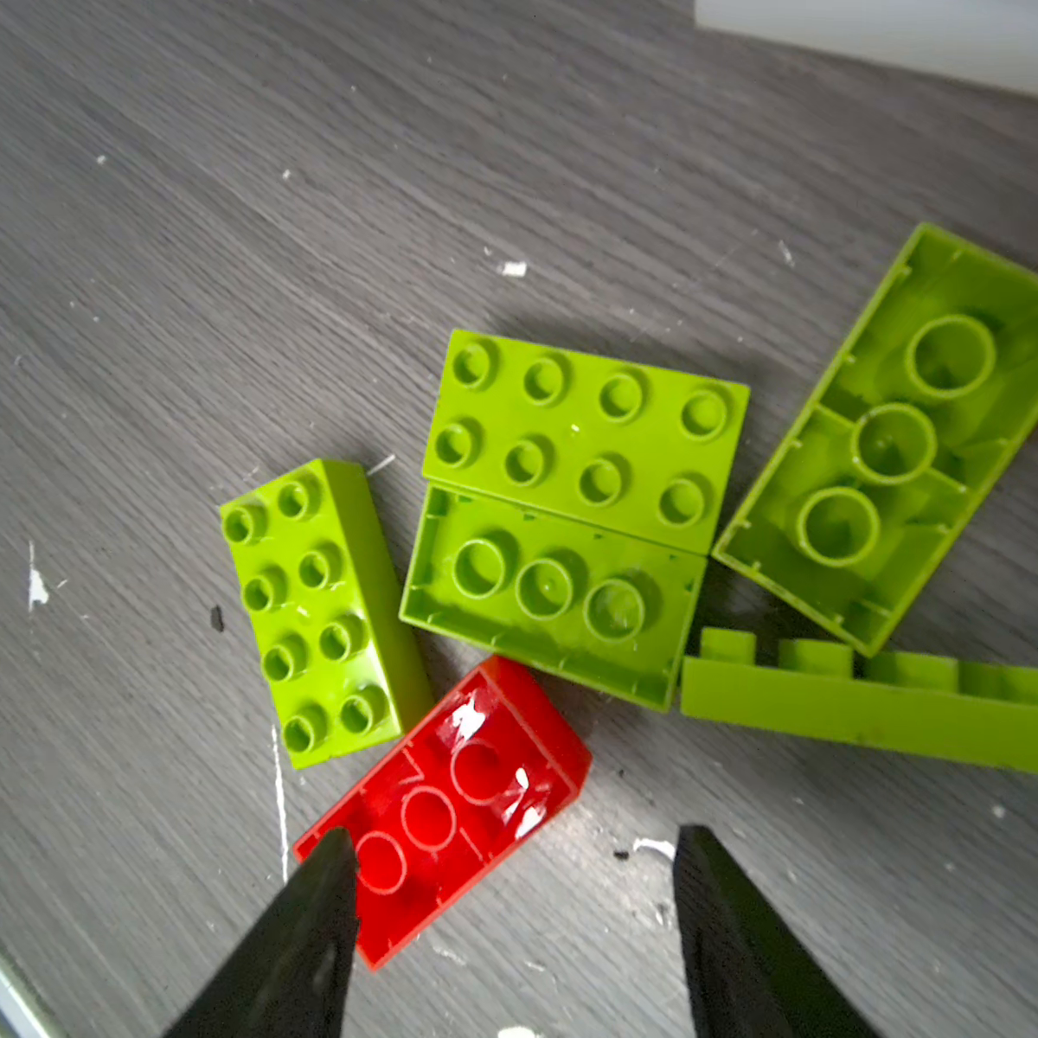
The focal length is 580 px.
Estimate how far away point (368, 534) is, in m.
0.15
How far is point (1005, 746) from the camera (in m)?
0.09
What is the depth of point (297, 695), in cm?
13.9
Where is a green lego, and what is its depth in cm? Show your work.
Position in the image: (985, 715)
Edges: (900, 751), (916, 654)
Span in the image = √((916 - 900)² + (751 - 654)²) = 98 px
True span ≈ 1.5 cm
Depth = focal length × true span / span in the image = 580 × 1.5 / 98 = 8.9 cm
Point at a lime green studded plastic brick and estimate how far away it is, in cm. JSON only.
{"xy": [968, 340], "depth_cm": 10.0}
